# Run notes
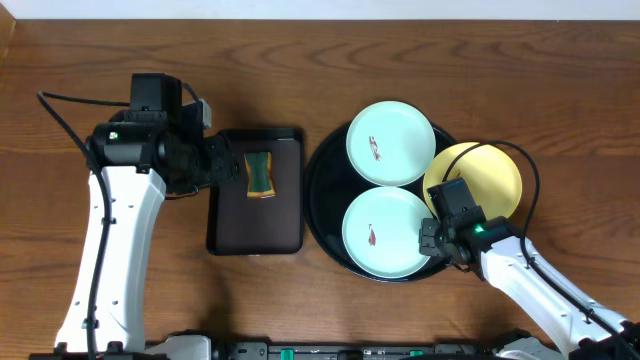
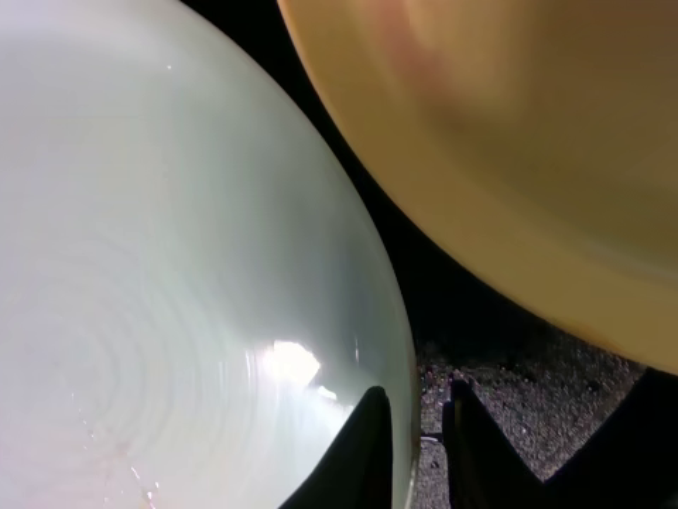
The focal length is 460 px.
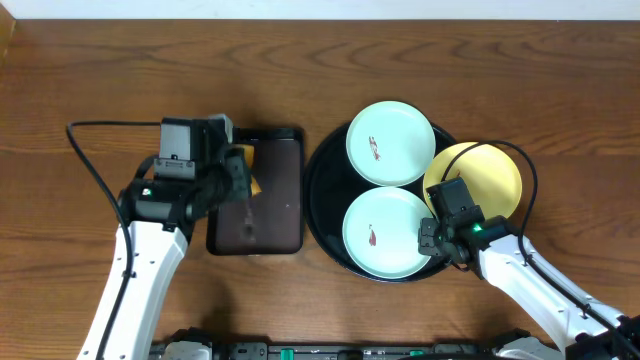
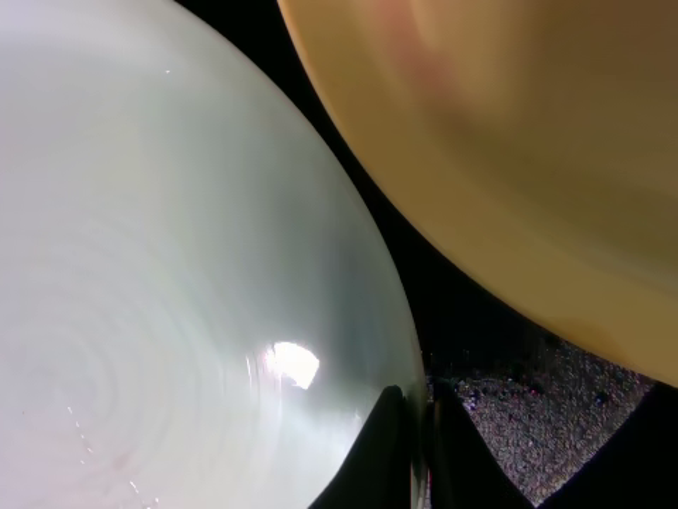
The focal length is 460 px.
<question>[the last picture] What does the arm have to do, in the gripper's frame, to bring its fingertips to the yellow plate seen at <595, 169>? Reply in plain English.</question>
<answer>Move the gripper 3.6 cm to the right, 4.9 cm up and 1.4 cm forward.</answer>
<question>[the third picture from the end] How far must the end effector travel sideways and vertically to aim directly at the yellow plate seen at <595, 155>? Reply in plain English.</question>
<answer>3.7 cm to the right and 5.1 cm up should do it.</answer>
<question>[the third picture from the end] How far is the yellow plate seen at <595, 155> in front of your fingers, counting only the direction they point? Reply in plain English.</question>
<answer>Estimated 1.8 cm.</answer>
